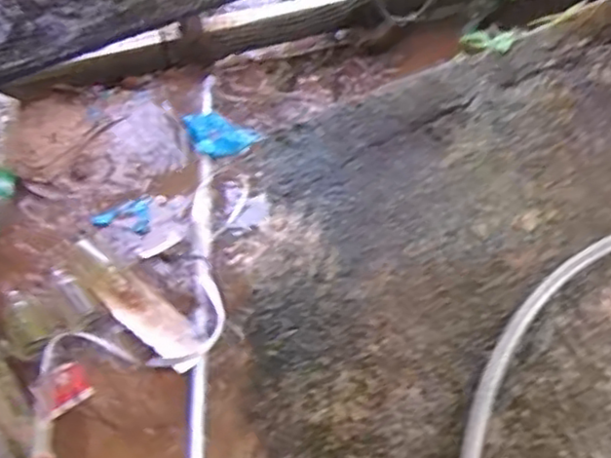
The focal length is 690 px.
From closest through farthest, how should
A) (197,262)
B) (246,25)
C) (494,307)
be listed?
(494,307), (197,262), (246,25)

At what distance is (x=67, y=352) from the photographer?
1.000 metres

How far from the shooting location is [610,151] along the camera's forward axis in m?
0.989

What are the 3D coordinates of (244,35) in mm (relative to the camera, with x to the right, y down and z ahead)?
(-109, -345, 1230)

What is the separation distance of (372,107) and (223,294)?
0.390m

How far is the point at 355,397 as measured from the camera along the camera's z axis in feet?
3.086

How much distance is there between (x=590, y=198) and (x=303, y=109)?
51.5 cm

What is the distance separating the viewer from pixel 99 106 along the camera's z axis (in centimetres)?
119.4

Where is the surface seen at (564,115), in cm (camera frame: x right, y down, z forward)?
(39.7, -17.4, 103.4)

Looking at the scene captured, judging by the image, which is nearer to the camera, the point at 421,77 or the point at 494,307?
the point at 494,307

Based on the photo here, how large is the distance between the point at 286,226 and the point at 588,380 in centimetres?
49.1

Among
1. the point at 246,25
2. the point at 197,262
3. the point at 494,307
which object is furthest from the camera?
the point at 246,25

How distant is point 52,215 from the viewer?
109.6 centimetres

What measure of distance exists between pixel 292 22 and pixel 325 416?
699mm

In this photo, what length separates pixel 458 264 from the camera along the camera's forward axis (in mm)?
979

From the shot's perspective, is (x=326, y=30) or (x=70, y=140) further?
(x=326, y=30)

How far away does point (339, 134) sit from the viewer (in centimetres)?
113.1

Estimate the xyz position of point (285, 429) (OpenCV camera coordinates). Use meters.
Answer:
(-0.028, 0.275, 0.946)

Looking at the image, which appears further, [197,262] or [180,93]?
[180,93]

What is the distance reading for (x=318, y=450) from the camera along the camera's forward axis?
924 mm

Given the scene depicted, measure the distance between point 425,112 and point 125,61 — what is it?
524 mm

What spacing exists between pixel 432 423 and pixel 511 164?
40.1cm

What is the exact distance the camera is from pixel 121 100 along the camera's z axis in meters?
1.198
